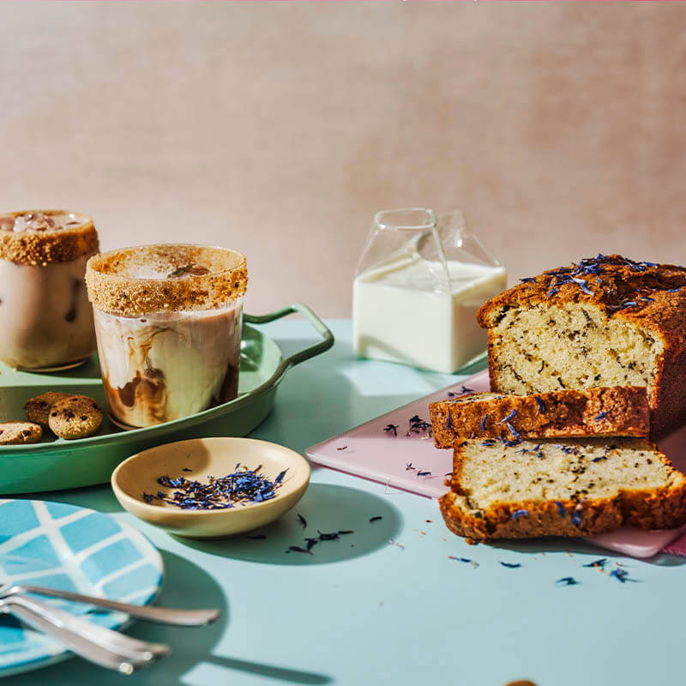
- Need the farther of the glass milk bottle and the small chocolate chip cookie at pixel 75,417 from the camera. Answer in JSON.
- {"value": "glass milk bottle"}
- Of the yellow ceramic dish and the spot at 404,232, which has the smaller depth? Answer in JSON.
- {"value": "yellow ceramic dish"}
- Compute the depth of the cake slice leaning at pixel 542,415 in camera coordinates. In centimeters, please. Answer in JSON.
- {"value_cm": 68}
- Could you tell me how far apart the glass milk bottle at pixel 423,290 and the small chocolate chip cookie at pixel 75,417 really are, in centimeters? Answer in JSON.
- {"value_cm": 26}
